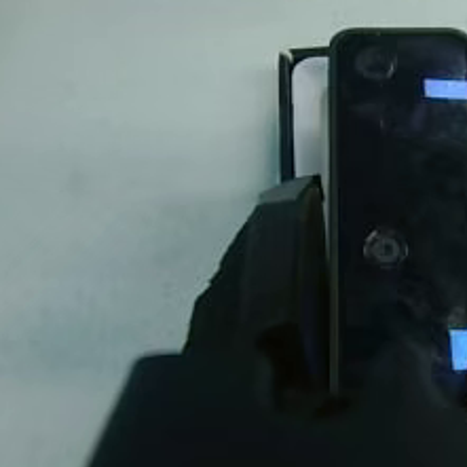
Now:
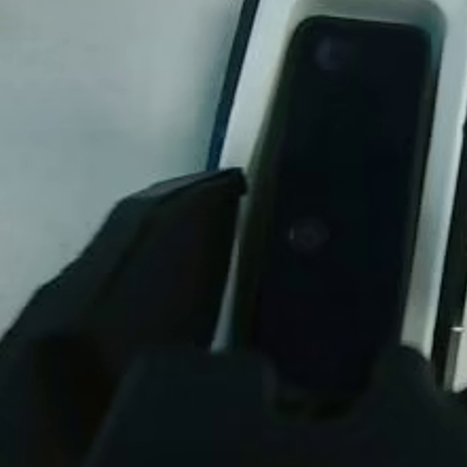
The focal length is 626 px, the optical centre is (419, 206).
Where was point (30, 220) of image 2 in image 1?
[124, 344]
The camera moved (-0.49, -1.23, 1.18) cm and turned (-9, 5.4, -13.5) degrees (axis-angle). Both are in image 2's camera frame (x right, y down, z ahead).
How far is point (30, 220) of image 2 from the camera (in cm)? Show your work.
Match in image 1: (124, 344)
Lens distortion: small
Corrected for the turn = (124, 344) rotated by (9, -5.4, 13.5) degrees = (40, 167)
Disparity in y = 167 - 220 = -53 px
Pixels from centre = 167 - 206 = -39 px
Depth = (focal length * move down - pixels from centre * move ahead) / disparity = (626 * (-1.23) - (-39) * 1.18) / (-53) = (-769.98 - (-46.02)) / (-53) = -723.96 / (-53) = 13.7 cm
